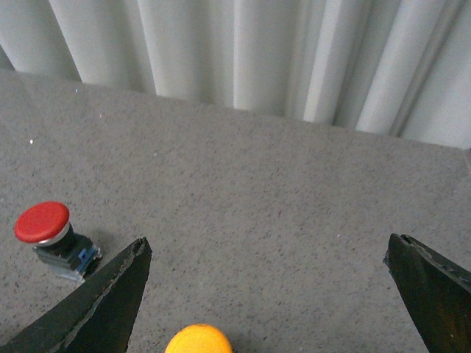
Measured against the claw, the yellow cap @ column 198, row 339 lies left.
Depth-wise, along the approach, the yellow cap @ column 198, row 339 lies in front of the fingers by 2cm.
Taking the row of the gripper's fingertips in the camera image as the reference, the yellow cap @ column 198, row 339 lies below it.
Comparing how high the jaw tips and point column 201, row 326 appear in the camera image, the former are higher.
